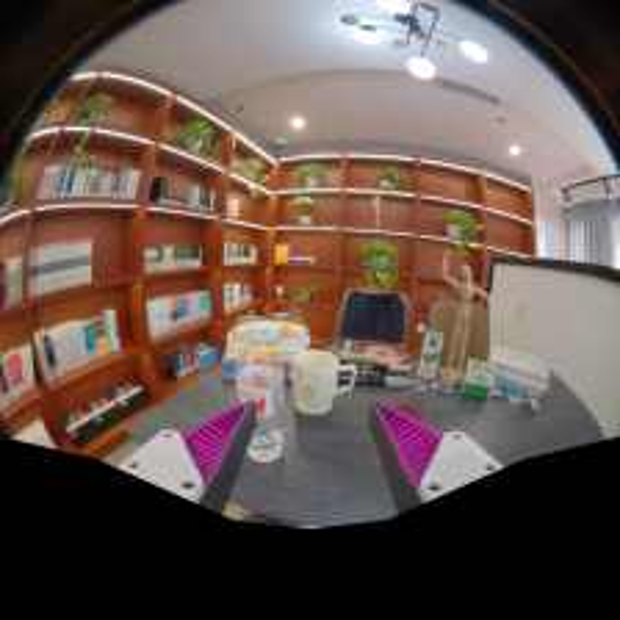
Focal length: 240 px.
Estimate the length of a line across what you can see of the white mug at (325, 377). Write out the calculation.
True span ≈ 12.2 cm
Edges: (325, 352), (325, 411)
Apparent span = 411 - 352 = 59 px
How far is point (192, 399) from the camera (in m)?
0.462
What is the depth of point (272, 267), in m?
2.830
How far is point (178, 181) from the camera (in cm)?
139.7
